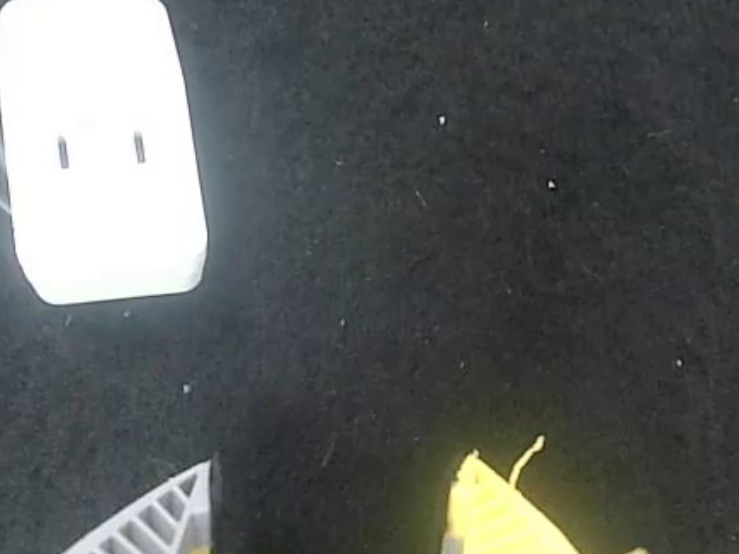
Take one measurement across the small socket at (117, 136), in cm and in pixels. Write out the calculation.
Real size ≈ 3.0 cm
Opposite edges: (4, 150), (190, 128)
Apparent size = √((190 - 4)² + (150 - 128)²) = 187 px
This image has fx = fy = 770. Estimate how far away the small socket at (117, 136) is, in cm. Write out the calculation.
Distance from the camera = focal length × real size / apparent size = 770 × 3.0 / 187 = 12.4 cm
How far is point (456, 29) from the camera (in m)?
0.165
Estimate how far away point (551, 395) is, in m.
0.161
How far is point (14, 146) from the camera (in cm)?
12.4
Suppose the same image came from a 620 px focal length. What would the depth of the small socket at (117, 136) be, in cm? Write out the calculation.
Distance from the camera = focal length × real size / apparent size = 620 × 3.0 / 187 = 9.9 cm
